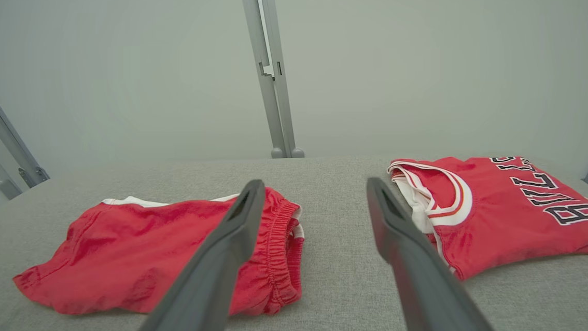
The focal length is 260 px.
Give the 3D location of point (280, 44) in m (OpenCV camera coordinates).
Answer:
(-0.033, -0.316, 0.671)

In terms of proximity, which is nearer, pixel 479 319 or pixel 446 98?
pixel 479 319

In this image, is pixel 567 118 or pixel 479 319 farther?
pixel 567 118

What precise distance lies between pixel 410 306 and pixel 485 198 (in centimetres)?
28.1

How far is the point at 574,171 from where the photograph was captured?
71.3cm

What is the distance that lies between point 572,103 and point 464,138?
28.6 centimetres

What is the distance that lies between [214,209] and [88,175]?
427mm

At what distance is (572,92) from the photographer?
61.1 cm

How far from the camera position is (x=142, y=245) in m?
0.302

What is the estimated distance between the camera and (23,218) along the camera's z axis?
0.436m

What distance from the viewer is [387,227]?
0.081m

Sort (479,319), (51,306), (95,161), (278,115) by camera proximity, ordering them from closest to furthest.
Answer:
(479,319) → (51,306) → (278,115) → (95,161)

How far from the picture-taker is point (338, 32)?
2.071ft

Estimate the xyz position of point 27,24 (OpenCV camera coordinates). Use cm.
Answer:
(-81.1, -42.8, 75.6)

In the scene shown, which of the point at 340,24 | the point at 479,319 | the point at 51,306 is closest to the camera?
the point at 479,319

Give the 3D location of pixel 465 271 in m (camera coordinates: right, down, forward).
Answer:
(0.147, 0.090, 0.208)

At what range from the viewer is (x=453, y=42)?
599 millimetres

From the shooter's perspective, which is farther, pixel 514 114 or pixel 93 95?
pixel 93 95

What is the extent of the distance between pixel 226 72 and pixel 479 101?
0.705 metres

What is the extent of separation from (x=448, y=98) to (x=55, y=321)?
850 mm

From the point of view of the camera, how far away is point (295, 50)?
671 mm

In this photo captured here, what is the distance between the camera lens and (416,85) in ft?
2.173

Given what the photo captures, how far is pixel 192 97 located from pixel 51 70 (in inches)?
19.12
